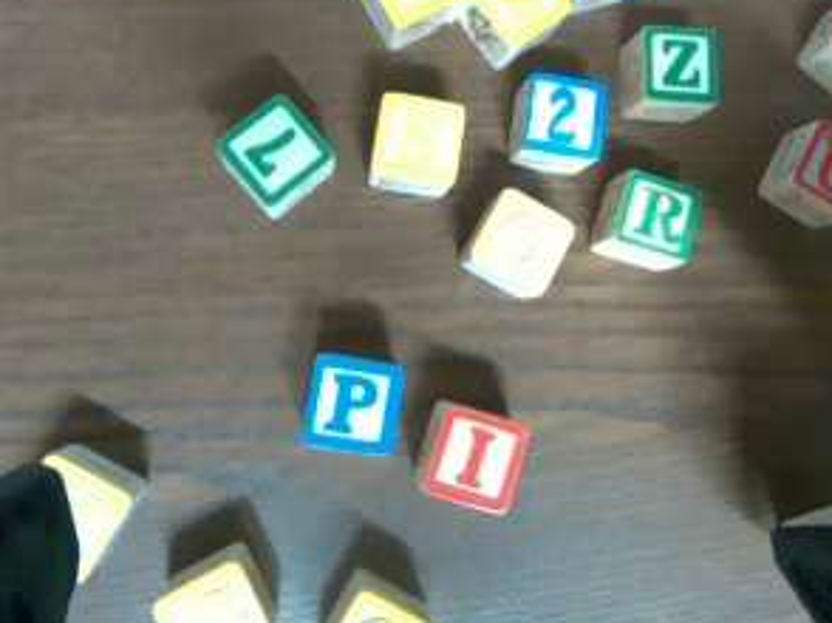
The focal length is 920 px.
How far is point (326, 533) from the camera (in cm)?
33.0
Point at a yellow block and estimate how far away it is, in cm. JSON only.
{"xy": [210, 615], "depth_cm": 29.1}
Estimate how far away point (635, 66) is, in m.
0.36
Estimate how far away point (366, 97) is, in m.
0.36
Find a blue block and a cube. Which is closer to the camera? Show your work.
Blue block: at (357, 383), depth: about 31.1 cm
Cube: at (672, 52), depth: about 35.2 cm
Compare the depths: 31.1 < 35.2
Answer: blue block
